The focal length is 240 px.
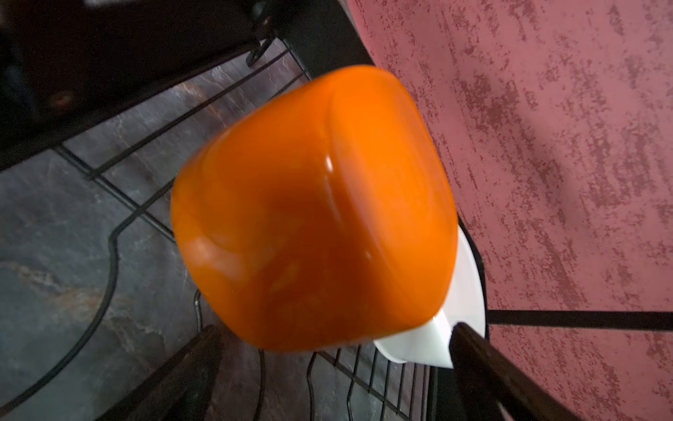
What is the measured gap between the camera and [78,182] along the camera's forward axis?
9.9 cm

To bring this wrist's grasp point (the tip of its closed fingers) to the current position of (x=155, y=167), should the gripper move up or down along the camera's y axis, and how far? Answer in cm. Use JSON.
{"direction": "up", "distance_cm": 6.8}

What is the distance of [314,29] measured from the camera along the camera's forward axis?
17.0 centimetres

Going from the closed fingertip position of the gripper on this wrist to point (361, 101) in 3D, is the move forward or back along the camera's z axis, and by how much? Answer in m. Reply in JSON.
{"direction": "back", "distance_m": 0.018}

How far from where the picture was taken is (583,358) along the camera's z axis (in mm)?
322

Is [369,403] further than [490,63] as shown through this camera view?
No

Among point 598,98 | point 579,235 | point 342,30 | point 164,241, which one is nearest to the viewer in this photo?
point 164,241

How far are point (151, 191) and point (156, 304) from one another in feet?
0.164

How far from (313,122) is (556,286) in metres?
0.410

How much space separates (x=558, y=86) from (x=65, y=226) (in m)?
0.409

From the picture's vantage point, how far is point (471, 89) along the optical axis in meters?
0.304

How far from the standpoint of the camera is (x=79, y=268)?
94 mm

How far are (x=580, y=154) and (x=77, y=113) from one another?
1.333ft

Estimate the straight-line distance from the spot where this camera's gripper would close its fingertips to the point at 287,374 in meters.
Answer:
0.070

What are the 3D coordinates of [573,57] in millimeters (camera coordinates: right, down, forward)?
(250, -142, 244)

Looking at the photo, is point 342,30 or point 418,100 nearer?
point 342,30

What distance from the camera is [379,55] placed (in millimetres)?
361

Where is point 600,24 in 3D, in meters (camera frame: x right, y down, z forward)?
(0.259, -0.163, 0.228)

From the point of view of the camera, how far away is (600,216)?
268mm

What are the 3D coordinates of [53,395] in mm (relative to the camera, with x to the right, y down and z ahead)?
(-97, 62, 82)

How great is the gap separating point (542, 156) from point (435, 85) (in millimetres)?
155

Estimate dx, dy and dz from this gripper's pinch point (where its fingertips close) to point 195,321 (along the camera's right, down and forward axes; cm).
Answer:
(-6.6, 0.4, 2.2)

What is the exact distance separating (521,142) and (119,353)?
0.394 meters

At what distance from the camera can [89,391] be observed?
0.088 metres

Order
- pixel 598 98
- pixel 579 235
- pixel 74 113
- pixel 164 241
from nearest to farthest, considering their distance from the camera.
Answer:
pixel 74 113 → pixel 164 241 → pixel 598 98 → pixel 579 235

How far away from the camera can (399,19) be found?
33.0cm

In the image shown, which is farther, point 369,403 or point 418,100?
point 418,100
